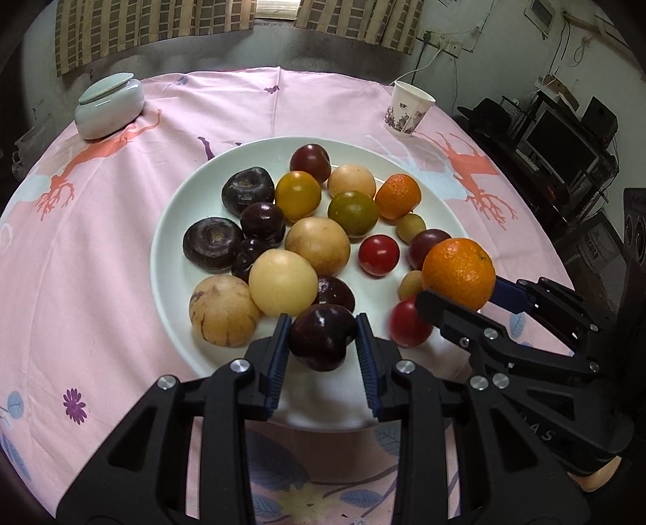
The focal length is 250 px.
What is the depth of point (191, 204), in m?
0.17
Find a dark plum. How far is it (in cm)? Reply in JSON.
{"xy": [321, 337], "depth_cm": 10.1}
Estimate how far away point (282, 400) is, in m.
0.12
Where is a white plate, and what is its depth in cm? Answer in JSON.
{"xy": [174, 226], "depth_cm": 15.6}
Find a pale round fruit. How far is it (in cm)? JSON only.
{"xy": [282, 282], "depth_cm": 12.7}
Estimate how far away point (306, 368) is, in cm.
14.4
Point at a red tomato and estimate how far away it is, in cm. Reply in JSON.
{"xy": [409, 322], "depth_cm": 14.8}
